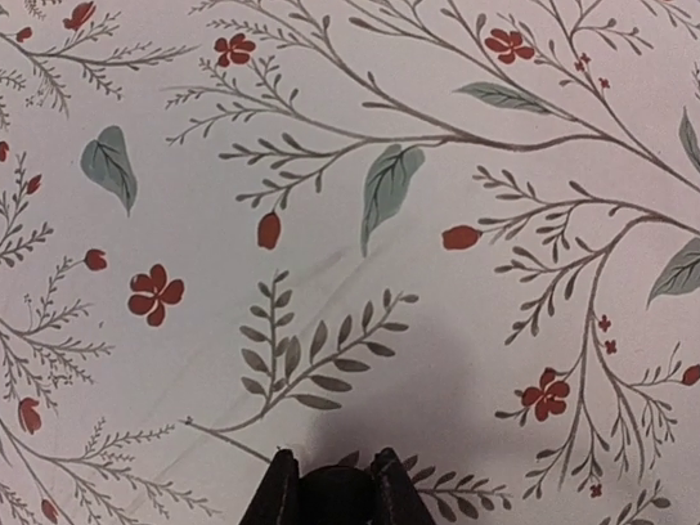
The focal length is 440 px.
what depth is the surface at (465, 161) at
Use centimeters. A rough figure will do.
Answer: 12 centimeters
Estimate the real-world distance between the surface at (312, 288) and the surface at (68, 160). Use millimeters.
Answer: 93 millimeters
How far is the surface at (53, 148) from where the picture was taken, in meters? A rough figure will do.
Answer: 0.12 meters
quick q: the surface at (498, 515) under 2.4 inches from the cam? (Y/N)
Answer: N
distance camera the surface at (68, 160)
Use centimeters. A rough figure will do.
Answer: 12 centimeters
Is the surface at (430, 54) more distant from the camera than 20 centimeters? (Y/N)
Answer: N
